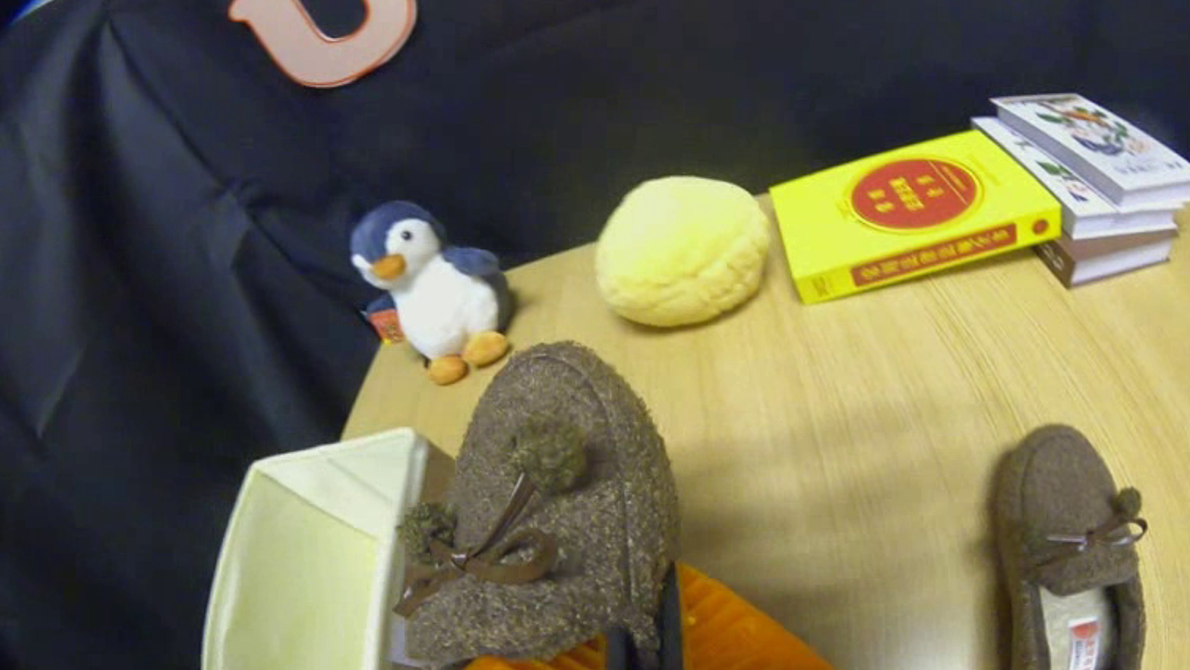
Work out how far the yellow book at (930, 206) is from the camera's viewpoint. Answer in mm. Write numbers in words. four hundred sixteen millimetres
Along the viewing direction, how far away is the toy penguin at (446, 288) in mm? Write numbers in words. five hundred twenty-two millimetres
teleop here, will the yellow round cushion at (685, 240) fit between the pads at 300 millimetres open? yes
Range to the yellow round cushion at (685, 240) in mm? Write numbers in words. four hundred thirty millimetres
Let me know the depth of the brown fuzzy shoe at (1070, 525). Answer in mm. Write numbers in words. one hundred ninety-two millimetres
